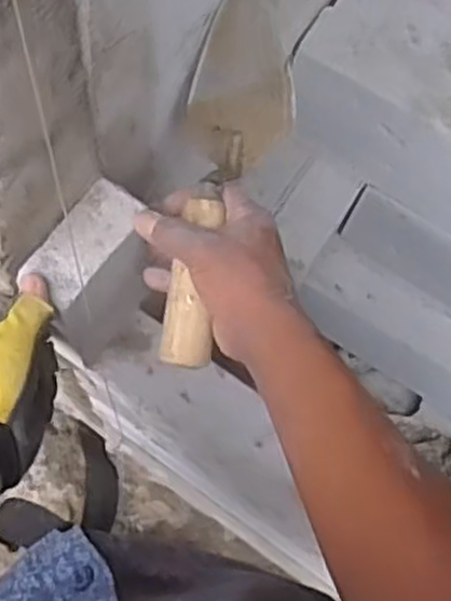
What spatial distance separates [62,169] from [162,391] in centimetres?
28.8

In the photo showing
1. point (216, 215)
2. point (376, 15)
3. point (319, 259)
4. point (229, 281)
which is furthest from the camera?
point (319, 259)

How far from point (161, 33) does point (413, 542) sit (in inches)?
13.48

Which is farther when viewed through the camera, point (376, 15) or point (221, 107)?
point (376, 15)

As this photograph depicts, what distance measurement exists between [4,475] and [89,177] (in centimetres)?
20.5

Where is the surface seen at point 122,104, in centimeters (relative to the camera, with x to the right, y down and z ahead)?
(-7.0, -13.3, 51.7)

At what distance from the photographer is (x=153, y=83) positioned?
1.784 feet

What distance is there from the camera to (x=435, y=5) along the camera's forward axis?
2.991 feet

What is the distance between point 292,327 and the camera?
46.4 cm

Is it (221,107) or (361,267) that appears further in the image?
(361,267)

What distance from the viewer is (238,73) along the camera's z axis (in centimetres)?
54.9

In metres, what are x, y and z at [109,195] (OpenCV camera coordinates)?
(-0.083, -0.075, 0.552)

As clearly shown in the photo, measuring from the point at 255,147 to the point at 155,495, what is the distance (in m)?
0.881

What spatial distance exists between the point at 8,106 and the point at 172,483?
96.5 centimetres

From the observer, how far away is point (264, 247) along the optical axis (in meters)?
0.495

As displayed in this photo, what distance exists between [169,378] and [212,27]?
318 mm

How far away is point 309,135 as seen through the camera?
1.003 m

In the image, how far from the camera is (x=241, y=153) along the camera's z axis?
1.884ft

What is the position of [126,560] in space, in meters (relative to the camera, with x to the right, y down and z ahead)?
(-0.048, 0.124, 0.385)

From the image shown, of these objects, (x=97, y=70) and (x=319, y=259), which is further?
(x=319, y=259)

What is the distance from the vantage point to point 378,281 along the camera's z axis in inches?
48.94

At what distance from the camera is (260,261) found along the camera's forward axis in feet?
1.599

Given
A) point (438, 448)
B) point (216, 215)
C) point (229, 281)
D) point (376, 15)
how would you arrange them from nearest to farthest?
1. point (229, 281)
2. point (216, 215)
3. point (376, 15)
4. point (438, 448)
